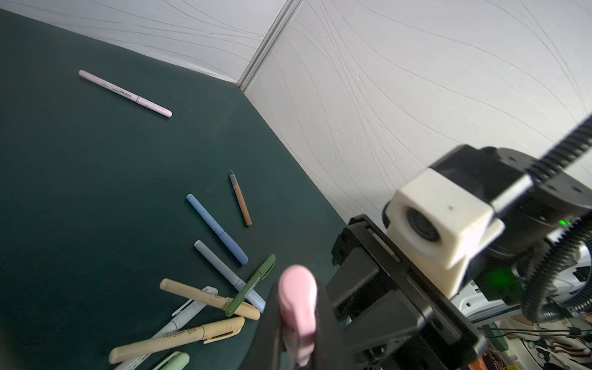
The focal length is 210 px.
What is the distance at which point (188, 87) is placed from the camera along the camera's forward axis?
0.543m

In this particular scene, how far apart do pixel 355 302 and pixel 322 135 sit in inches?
24.12

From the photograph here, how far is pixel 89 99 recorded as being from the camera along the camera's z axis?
1.073ft

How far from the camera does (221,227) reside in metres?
0.346

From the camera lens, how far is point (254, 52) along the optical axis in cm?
74.9

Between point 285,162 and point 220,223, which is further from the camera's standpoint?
point 285,162

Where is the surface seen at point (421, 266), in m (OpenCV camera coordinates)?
(0.085, 0.055, 0.137)

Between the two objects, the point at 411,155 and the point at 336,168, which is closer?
the point at 411,155

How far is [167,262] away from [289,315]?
0.253m

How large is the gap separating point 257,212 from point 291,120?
16.97 inches

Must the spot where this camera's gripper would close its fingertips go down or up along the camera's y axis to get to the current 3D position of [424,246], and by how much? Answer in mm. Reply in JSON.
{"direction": "up", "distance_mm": 20}

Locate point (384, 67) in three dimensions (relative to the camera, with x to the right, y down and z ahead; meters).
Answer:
(0.270, -0.299, 0.605)

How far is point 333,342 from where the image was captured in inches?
2.37

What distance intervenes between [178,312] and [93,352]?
0.070 meters

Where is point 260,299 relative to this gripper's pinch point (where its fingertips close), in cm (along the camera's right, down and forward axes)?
(-4.5, 11.5, 20.7)

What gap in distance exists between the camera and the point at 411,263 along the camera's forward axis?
14.3cm

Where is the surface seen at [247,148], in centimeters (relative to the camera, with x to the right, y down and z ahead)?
(-11.7, -7.2, 55.2)

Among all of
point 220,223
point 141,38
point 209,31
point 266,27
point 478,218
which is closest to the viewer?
point 478,218

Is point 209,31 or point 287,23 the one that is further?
point 287,23

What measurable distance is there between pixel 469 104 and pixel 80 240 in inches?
30.80

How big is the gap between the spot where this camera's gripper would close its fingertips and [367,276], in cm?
6.8

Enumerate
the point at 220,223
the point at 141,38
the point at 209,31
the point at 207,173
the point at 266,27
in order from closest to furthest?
the point at 220,223, the point at 207,173, the point at 141,38, the point at 209,31, the point at 266,27

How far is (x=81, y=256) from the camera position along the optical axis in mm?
211

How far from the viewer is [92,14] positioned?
1.317 feet

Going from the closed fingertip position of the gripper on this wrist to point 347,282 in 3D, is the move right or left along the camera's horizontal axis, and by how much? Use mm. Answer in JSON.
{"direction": "right", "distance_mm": 38}

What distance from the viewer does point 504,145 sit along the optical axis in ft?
1.676

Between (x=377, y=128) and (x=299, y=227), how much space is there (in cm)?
37.8
